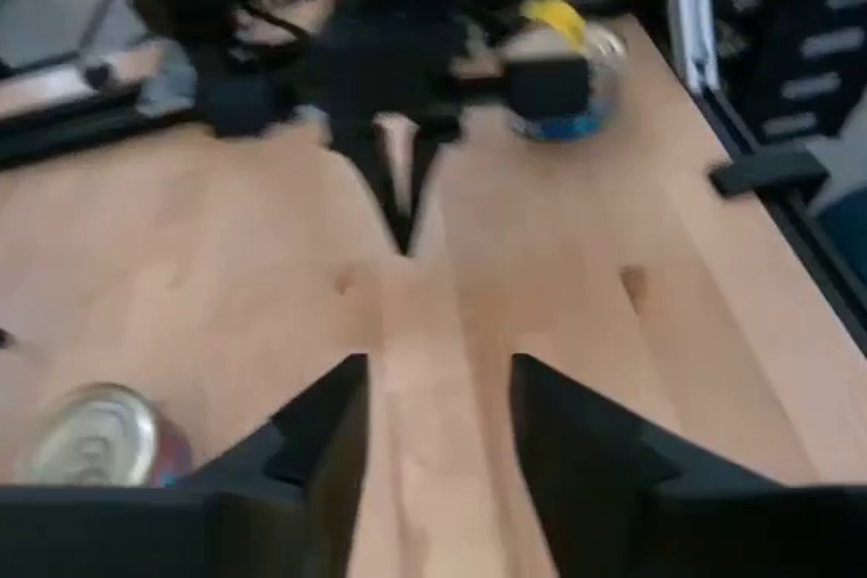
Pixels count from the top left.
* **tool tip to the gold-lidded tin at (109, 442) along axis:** 12.5cm.
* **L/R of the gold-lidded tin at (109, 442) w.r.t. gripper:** Left.
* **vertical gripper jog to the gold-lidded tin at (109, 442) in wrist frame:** 10.6cm down.
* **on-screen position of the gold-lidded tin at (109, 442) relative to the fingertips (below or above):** Below.
